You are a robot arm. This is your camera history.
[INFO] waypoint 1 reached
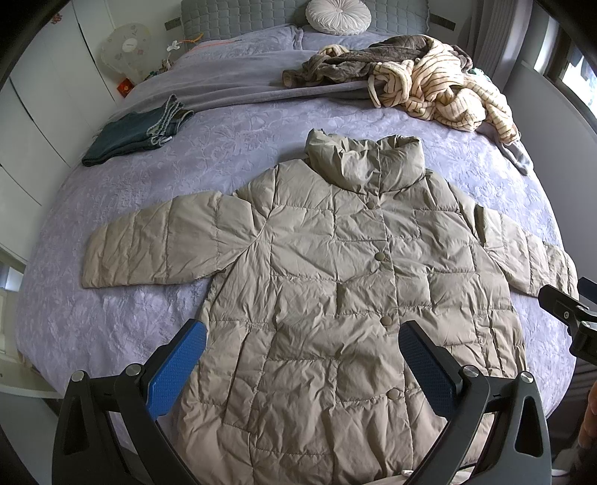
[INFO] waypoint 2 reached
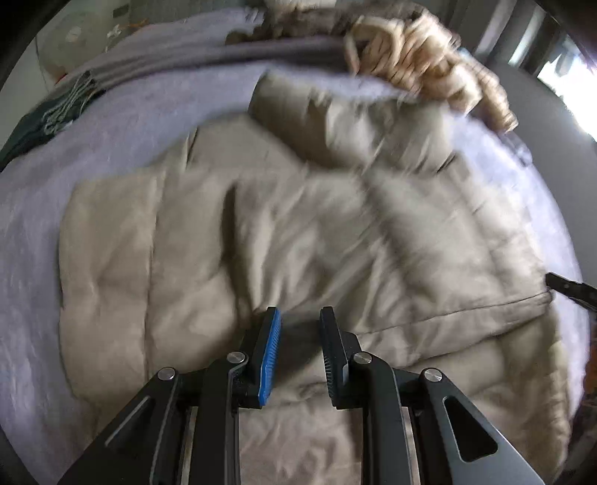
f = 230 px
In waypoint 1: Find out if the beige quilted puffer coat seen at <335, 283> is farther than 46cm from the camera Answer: no
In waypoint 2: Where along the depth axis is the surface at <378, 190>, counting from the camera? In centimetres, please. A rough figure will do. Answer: 16cm
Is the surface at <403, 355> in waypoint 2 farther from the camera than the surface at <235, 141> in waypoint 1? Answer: no
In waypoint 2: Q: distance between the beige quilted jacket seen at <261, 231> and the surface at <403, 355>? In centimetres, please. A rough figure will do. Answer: 11cm
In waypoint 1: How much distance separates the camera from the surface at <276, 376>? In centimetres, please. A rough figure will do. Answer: 25cm
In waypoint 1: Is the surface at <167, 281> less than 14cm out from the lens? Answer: no
